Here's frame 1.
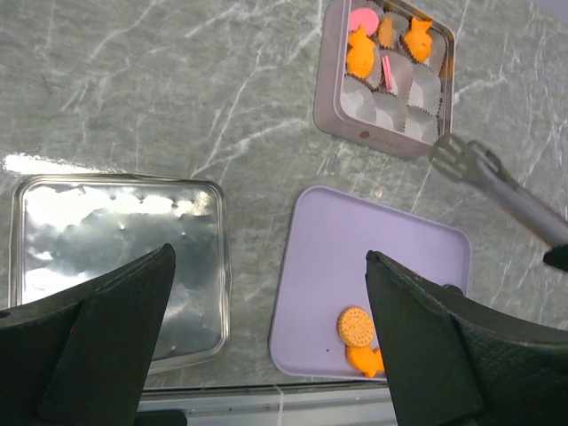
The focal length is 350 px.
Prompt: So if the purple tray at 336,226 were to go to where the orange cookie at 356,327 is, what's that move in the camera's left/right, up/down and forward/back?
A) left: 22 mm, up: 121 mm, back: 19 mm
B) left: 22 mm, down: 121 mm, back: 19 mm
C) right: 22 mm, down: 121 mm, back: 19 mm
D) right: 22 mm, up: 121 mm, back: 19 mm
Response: C

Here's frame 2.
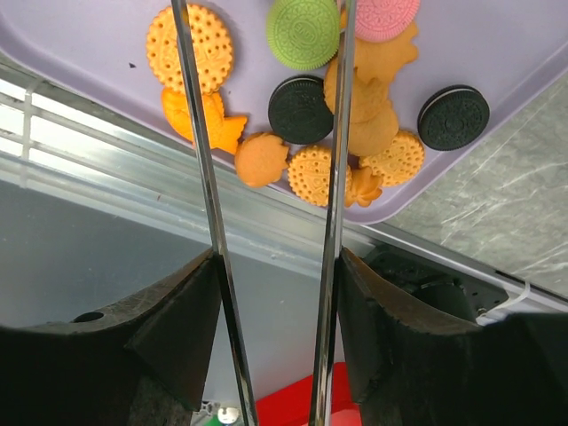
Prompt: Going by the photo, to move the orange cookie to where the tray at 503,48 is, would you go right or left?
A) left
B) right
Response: B

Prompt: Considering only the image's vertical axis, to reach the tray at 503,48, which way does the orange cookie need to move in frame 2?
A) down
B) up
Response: B

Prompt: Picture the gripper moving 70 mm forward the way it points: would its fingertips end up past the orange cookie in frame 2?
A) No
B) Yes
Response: A

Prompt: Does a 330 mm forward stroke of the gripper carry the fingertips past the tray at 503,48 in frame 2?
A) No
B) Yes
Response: B

